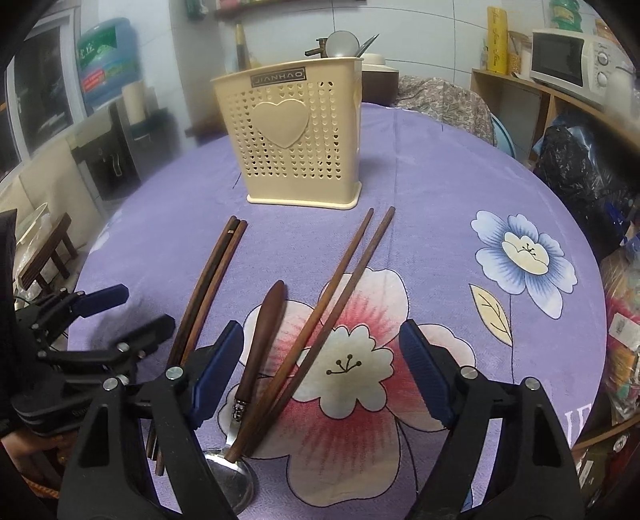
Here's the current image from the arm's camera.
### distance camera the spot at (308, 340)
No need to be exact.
Approximately 16 cm.

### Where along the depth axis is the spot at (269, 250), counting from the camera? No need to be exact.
Approximately 22 cm.

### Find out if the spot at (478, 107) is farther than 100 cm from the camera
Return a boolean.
false

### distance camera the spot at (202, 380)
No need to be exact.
That's 6 cm.

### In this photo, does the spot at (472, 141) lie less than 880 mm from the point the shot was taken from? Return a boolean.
true

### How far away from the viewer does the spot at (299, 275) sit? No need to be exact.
I'd say 20 cm.

